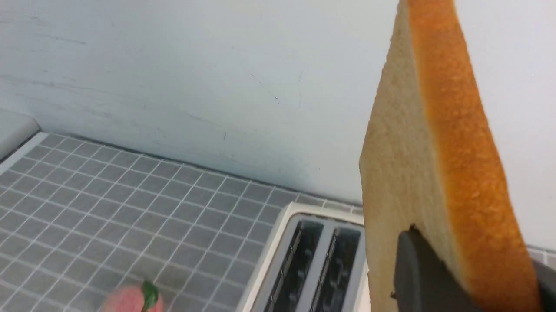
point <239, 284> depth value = 23.0 inches.
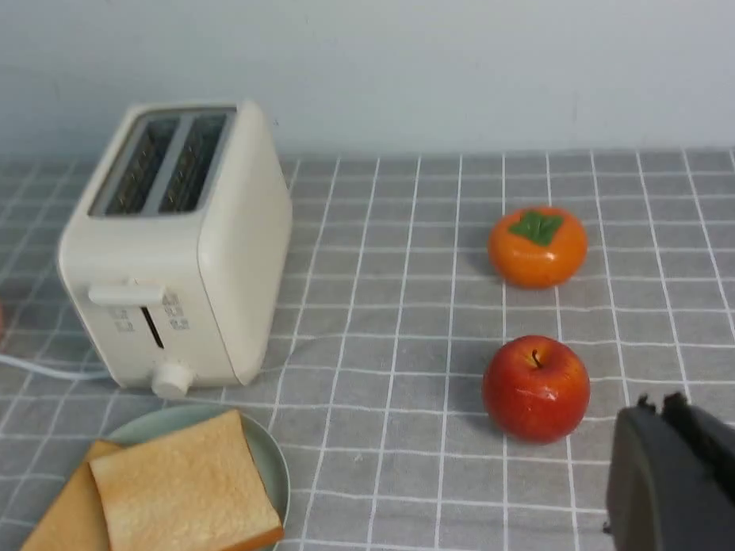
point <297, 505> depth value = 21.5 inches.
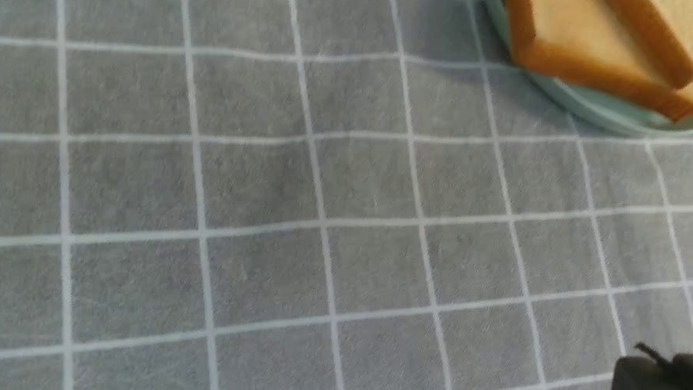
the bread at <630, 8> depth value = 13.6 inches.
